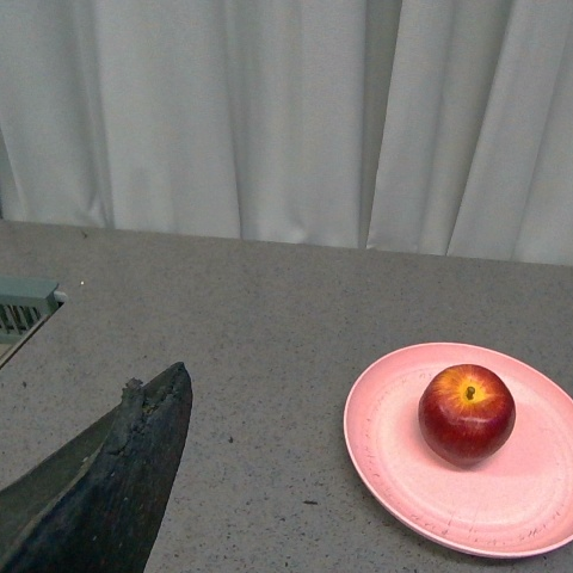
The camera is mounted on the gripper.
If I want the fingers aimed exactly at the plate at <529, 498>, how do I shift them without going forward?
a: right: 14.3 cm / up: 27.2 cm
b: left: 14.3 cm / up: 27.2 cm
c: right: 14.3 cm / down: 27.2 cm
d: left: 14.3 cm / down: 27.2 cm
c
Along the approach axis, how far is the apple at <466, 402> ahead of the jaws?
a: 21.0 cm
b: 42.1 cm
a
The apple at <466, 402>: left or right of the hand?
a: left
b: right
b
By how much should the gripper move forward to bring its tips level with the plate at <529, 498>?
a: 17.3 cm
b: 24.4 cm
c: 34.5 cm
a
Vertically, in the tool's frame, how far is it from the tool tip's line to the apple at <466, 402>?
a: up: 20.2 cm
b: down: 20.2 cm
b
